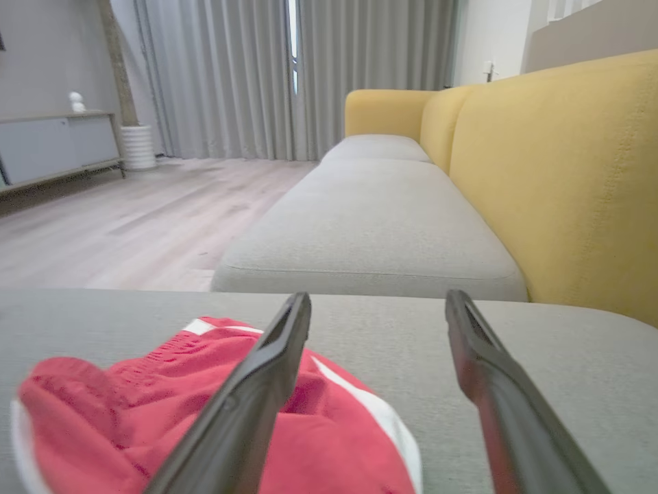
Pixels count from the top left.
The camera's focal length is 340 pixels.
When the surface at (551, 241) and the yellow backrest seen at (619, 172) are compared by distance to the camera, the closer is the yellow backrest seen at (619, 172).
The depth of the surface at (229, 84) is 350.3 centimeters.
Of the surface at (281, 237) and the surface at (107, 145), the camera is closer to the surface at (281, 237).
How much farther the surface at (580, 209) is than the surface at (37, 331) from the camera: 9.9 centimeters.
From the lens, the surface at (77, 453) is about 16.6 centimeters away.
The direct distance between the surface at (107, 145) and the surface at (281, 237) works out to 260.6 centimeters.
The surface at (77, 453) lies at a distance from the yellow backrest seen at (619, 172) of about 59.6 centimeters.
